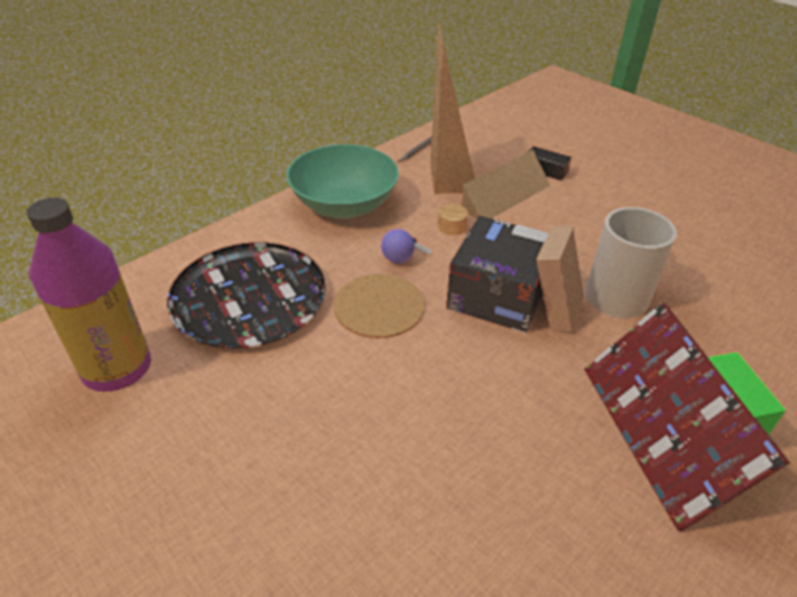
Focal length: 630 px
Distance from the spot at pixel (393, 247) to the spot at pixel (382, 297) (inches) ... 2.4 inches
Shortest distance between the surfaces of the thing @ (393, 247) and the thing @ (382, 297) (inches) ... 0.7 inches
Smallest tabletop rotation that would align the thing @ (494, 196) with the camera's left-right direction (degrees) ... 41 degrees
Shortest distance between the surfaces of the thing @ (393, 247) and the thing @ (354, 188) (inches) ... 1.9 inches
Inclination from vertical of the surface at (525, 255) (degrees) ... 90 degrees
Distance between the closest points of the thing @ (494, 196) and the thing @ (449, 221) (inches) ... 0.7 inches
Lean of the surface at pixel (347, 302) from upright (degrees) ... 90 degrees
